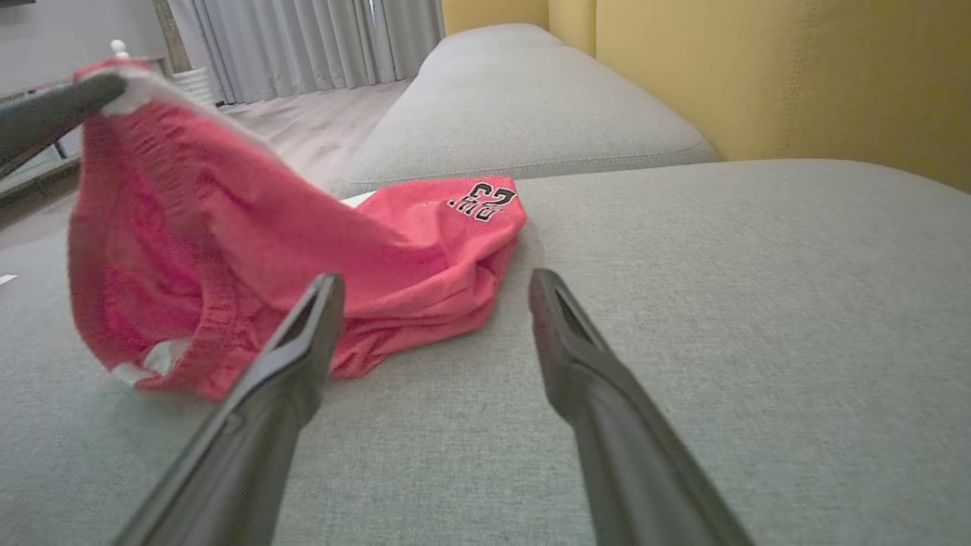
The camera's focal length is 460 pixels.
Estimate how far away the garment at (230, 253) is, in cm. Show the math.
Physical span ≈ 20.5 cm
Opposite edges: (76, 205), (472, 329)
Span in the image = √((472 - 76)² + (329 - 205)²) = 415 px
Depth = focal length · physical span / span in the image = 460 · 20.5 / 415 = 22.7 cm
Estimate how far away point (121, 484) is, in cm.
21.4
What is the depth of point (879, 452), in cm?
17.3
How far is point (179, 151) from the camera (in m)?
0.22
